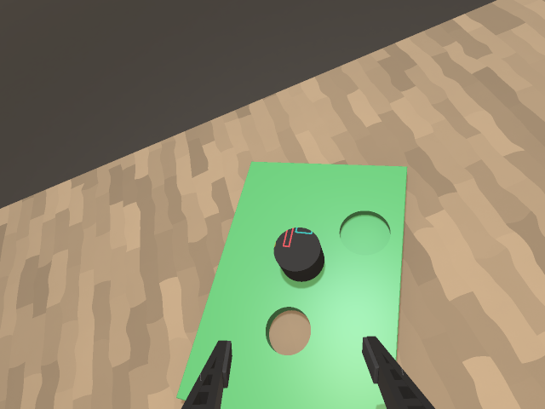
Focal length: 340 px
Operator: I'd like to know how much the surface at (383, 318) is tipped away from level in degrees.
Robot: 0
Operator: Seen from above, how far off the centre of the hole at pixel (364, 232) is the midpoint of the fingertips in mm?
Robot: 105
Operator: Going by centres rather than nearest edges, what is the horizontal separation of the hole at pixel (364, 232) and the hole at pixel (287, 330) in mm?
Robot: 95
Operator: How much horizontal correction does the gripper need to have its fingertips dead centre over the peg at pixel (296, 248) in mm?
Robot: 79
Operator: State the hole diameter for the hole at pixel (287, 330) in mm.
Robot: 34
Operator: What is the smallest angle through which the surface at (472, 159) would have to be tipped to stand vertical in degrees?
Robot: 90
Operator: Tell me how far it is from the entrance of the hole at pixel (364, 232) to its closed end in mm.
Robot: 7
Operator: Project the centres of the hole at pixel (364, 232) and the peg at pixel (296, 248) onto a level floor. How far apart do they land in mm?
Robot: 54
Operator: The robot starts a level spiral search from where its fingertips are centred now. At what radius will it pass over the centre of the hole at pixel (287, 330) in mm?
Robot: 35
